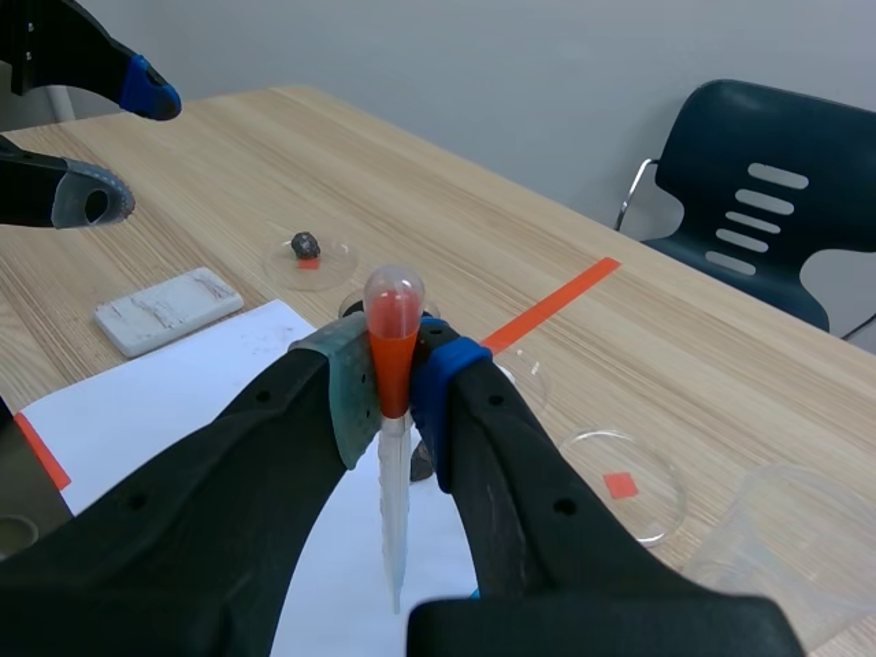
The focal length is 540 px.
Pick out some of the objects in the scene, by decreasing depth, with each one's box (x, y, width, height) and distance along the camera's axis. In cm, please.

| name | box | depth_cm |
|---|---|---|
| dark blue chair | [615, 81, 261, 249] | 106.4 |
| clear petri dish | [264, 227, 95, 65] | 54.0 |
| dark rock | [290, 231, 30, 29] | 53.1 |
| clear petri dish | [338, 289, 103, 30] | 50.4 |
| clear petri dish | [493, 348, 57, 67] | 45.9 |
| white eraser | [94, 267, 150, 90] | 42.5 |
| clear petri dish | [560, 430, 127, 118] | 38.0 |
| white paper sheet | [23, 301, 453, 356] | 36.2 |
| dark rock | [411, 441, 23, 41] | 35.6 |
| clear plastic cup | [683, 465, 193, 187] | 27.3 |

